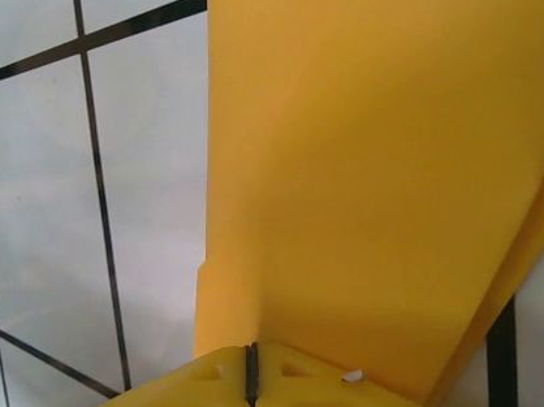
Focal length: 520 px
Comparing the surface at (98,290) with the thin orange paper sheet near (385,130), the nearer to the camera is the thin orange paper sheet near (385,130).
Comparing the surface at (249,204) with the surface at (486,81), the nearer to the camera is the surface at (486,81).
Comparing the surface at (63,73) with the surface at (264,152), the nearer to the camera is the surface at (264,152).
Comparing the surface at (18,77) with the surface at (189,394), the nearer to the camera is the surface at (189,394).
